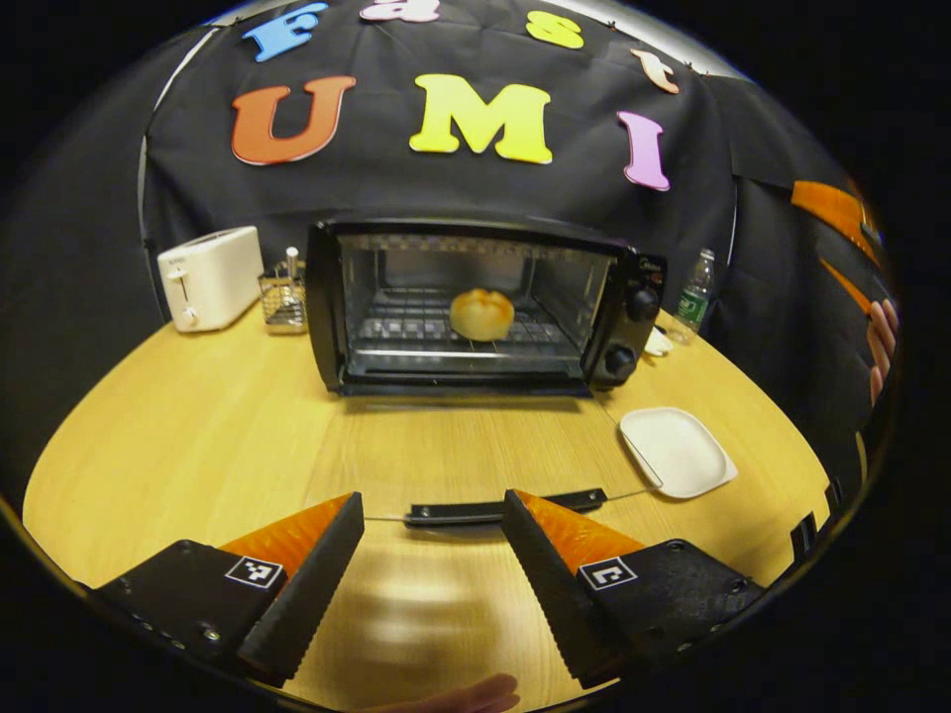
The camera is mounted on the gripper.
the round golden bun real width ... 6.6cm
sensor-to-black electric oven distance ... 44.8cm
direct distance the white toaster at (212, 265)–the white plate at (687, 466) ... 64.2cm
